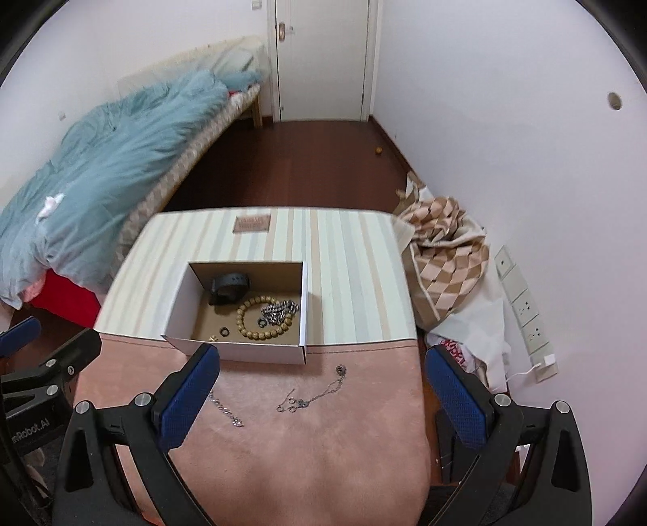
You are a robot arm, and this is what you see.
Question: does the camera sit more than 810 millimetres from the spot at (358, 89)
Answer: Yes

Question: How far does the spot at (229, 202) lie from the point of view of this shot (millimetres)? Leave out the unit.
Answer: 1265

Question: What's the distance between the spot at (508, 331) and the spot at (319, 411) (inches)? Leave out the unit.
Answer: 27.0

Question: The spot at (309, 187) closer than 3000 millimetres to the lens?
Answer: Yes

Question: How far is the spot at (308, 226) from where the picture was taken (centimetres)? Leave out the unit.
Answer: 47.6

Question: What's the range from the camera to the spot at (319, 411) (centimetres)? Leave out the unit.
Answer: 27.8

